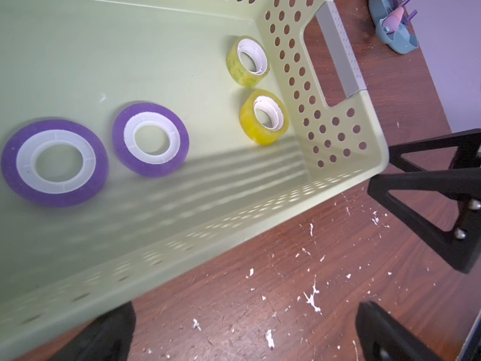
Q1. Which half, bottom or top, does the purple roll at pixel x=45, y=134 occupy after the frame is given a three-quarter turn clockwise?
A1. Bottom.

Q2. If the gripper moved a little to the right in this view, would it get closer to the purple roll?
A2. No.

